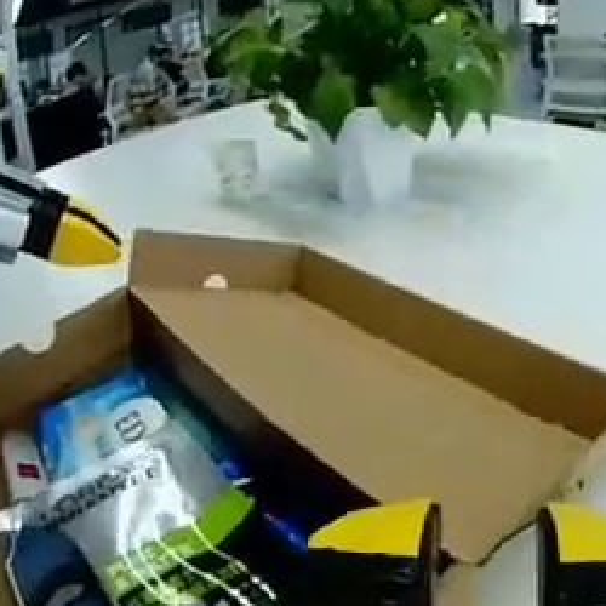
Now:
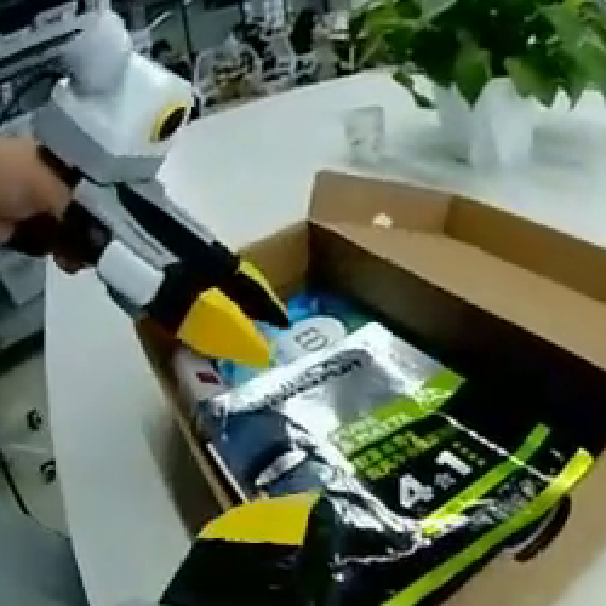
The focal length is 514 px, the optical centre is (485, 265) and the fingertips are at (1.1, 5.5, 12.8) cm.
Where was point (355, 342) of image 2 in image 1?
[151, 445]
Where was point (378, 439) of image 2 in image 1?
[154, 577]
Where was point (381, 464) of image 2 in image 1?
out of view
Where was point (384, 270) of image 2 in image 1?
[189, 355]
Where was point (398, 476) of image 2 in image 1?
out of view
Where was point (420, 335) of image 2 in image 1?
[229, 431]
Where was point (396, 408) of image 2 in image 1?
[176, 539]
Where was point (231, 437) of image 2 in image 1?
[20, 556]
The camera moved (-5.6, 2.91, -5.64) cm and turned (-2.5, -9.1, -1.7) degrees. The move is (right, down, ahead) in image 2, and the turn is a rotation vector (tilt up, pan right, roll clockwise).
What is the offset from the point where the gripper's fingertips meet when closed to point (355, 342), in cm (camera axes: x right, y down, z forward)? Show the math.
Same point in image 1: (151, 445)
Lens distortion: too large to triangulate
Depth ≈ 28.3 cm
Right of the camera ≈ -7.4 cm
Down from the camera ≈ 4.4 cm
From the fingertips = (right, down, depth) − fingertips = (-7.4, 4.4, 28.3) − (1.1, 5.5, 12.8) = (-8.5, -1.1, 15.5) cm
Between the fingers? no
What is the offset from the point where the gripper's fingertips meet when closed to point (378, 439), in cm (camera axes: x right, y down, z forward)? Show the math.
Same point in image 1: (154, 577)
Lens distortion: too large to triangulate
Depth ≈ 21.4 cm
Right of the camera ≈ -4.7 cm
Down from the camera ≈ 7.7 cm
From the fingertips = (right, down, depth) − fingertips = (-4.7, 7.7, 21.4) − (1.1, 5.5, 12.8) = (-5.8, 2.2, 8.6) cm
Between the fingers? no
